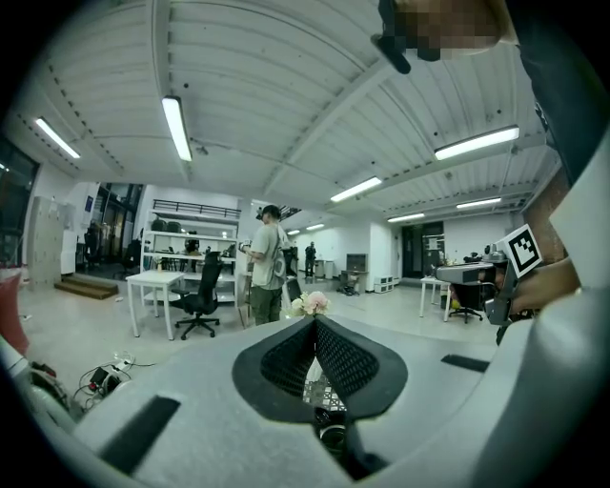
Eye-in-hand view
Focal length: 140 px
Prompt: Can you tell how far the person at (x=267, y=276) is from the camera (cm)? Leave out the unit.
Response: 137.5

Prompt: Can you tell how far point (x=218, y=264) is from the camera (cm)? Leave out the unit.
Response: 168.4

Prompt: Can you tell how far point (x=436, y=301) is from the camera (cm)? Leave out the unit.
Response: 294.3

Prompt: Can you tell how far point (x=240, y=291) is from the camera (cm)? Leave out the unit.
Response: 282.8

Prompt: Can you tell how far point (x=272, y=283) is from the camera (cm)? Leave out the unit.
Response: 139.4

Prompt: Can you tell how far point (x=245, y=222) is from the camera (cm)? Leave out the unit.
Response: 337.2

